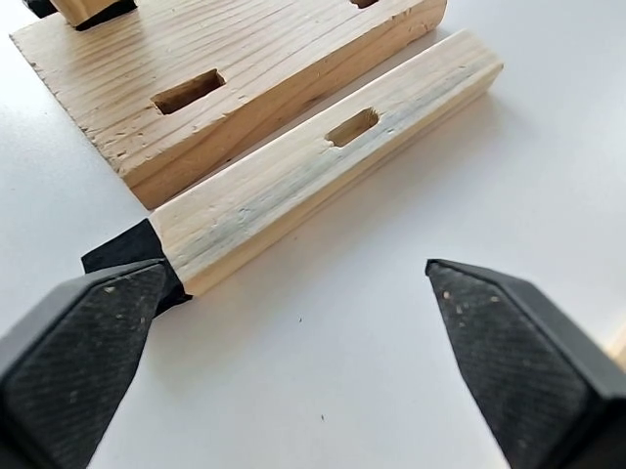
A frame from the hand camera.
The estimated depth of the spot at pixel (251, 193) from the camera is 11.9 cm.
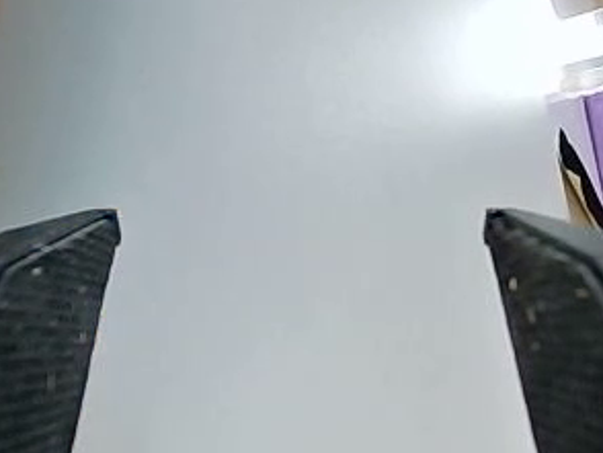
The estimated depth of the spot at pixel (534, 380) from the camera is 8.5 cm.
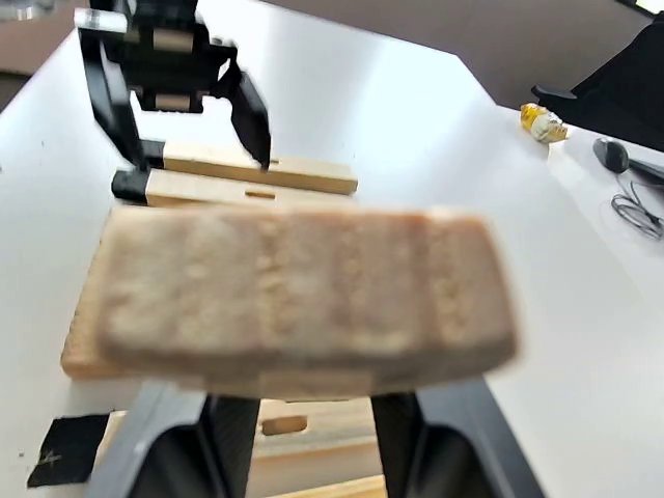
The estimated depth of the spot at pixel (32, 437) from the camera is 17.4 cm.
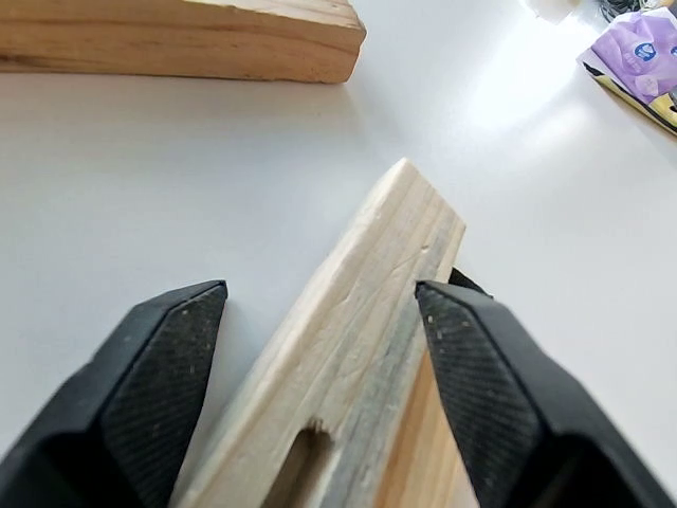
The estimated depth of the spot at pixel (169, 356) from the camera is 6.9 cm.
